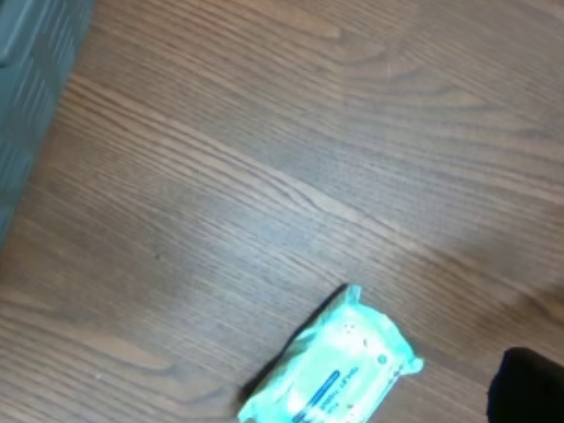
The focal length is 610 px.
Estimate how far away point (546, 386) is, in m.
0.08
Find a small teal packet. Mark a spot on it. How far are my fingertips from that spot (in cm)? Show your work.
Where the fingertips would meet: at (195, 375), depth: about 9.5 cm
Small teal packet: at (316, 399), depth: about 41.9 cm
Forward = object depth - fingertip depth = 41.9 - 9.5 = 32.4 cm
Right of the fingertips: about 8.1 cm
Down from the fingertips: about 13.2 cm
Distance = sqrt(forward^2 + right^2 + down^2) = sqrt(32.4^2 + 8.1^2 + 13.2^2) = 35.9 cm
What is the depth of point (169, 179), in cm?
45.1
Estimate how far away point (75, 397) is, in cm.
43.1
